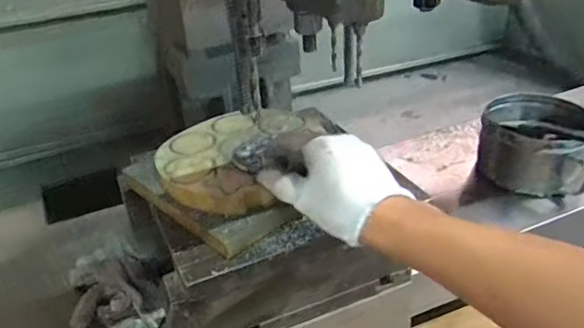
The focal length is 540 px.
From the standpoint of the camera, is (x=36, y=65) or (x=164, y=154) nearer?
(x=164, y=154)

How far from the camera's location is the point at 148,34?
1072mm

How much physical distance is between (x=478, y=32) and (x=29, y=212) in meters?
1.193

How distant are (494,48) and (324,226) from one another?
123.6cm

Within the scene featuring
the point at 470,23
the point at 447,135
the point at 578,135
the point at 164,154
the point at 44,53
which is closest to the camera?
the point at 164,154

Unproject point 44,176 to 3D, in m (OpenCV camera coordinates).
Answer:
(-0.520, 0.026, 1.097)

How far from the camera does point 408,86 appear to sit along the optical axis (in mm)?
1378

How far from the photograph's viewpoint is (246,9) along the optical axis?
0.444m

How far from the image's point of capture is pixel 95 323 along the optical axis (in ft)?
1.792

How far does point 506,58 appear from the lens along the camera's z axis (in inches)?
58.88

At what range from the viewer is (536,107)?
78.2cm

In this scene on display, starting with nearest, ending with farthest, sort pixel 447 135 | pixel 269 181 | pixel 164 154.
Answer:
1. pixel 269 181
2. pixel 164 154
3. pixel 447 135

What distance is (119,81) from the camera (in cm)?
111.3

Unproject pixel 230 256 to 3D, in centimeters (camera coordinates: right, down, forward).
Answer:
(-5.4, 8.0, 46.6)

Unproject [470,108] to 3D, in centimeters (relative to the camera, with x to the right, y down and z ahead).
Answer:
(37.5, -11.7, 116.1)

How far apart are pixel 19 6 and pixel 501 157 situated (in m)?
0.634

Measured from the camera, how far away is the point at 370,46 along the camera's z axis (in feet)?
4.779

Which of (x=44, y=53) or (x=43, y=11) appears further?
(x=44, y=53)

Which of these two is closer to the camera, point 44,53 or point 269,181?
point 269,181

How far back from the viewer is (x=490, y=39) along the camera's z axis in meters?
1.493

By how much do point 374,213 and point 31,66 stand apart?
91.4cm

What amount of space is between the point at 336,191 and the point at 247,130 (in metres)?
0.202

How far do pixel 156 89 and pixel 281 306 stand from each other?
0.732m
